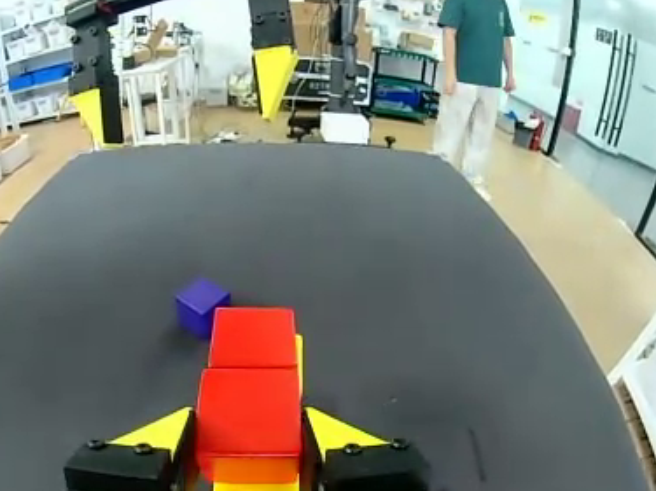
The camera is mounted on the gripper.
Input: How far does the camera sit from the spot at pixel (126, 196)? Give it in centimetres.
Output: 43.2 centimetres
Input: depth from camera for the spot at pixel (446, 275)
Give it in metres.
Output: 0.371 metres
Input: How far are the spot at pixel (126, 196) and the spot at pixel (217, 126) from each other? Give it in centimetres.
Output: 290.9 centimetres
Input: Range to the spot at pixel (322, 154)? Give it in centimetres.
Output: 59.2 centimetres
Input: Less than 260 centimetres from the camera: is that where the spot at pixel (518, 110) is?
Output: no
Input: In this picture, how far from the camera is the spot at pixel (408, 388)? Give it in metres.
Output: 0.253 metres
